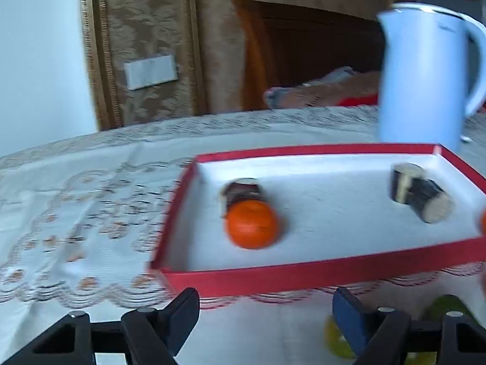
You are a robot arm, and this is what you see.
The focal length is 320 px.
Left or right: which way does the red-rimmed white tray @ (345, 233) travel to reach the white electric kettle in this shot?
right

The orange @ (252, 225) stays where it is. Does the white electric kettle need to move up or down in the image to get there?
down

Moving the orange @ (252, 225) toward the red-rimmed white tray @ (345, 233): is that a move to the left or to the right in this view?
right

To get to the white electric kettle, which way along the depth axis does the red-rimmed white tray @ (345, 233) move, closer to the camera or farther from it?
farther

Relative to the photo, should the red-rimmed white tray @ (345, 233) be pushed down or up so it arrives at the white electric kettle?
up

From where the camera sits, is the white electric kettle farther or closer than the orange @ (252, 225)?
farther

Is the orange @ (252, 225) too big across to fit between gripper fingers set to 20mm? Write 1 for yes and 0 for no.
1

